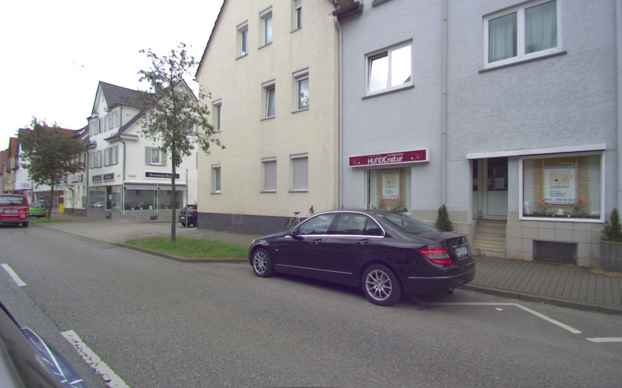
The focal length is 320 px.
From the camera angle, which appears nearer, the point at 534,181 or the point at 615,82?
the point at 615,82

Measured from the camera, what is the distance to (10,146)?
201 ft

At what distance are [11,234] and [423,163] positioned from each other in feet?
56.5

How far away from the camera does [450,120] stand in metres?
8.56

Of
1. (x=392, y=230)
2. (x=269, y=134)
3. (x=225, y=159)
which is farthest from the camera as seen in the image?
(x=225, y=159)

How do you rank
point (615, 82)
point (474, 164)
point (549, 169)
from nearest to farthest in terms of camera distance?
point (615, 82) → point (549, 169) → point (474, 164)

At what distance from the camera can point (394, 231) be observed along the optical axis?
4.89 meters

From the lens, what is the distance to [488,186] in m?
9.21

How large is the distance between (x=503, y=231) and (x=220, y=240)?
8.12 metres

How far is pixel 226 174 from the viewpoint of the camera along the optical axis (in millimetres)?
14858

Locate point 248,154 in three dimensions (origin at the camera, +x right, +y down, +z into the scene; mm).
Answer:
(-2446, -1596, 13748)

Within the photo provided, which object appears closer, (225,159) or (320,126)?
(320,126)

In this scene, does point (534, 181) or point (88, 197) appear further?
point (88, 197)

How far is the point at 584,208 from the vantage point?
7.00 m

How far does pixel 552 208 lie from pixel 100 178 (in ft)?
98.8

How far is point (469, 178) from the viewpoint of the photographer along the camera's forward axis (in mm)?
8266

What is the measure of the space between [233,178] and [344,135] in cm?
594

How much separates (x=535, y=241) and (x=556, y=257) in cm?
49

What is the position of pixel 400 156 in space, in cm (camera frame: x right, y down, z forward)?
(272, -103, 933)

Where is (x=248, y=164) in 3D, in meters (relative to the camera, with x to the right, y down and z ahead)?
(-2.42, -1.16, 13.68)

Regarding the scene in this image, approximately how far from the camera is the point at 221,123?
49.4ft

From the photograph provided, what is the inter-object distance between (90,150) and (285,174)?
25.5 meters

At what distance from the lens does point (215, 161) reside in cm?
1546
